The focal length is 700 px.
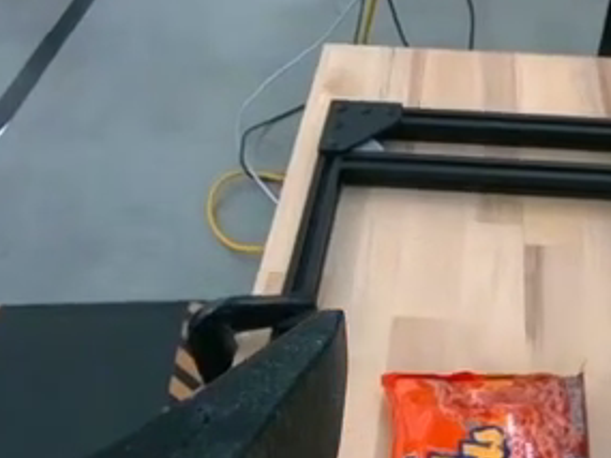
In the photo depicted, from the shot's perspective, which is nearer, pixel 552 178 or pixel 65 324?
pixel 552 178

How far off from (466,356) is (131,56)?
1.905 metres

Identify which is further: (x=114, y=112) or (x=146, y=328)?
(x=114, y=112)

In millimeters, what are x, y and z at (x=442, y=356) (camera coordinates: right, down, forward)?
(87, 81, 433)

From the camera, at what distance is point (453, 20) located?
2.065m

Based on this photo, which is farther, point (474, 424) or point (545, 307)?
point (545, 307)

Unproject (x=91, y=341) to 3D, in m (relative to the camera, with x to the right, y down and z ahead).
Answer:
(-0.415, 0.222, 1.469)

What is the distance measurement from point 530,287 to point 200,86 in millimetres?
1674

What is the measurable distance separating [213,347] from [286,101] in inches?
60.46

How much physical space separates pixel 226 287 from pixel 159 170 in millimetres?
426

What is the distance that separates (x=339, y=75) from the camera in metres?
0.627

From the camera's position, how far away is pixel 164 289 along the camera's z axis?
5.104 ft

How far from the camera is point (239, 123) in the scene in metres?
1.889

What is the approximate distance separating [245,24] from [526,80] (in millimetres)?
1709

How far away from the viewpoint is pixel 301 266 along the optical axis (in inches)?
18.70

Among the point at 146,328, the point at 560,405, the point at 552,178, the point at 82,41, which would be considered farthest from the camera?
the point at 82,41

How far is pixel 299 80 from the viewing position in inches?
78.00

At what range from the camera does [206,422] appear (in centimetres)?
7.2

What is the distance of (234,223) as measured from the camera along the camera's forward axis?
165.6 centimetres

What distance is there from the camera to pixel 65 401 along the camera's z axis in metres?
1.386

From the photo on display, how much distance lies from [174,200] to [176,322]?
365 mm

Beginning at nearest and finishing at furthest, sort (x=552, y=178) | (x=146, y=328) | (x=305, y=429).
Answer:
(x=305, y=429) → (x=552, y=178) → (x=146, y=328)

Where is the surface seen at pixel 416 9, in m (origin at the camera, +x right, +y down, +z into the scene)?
(0.347, -0.681, 2.117)
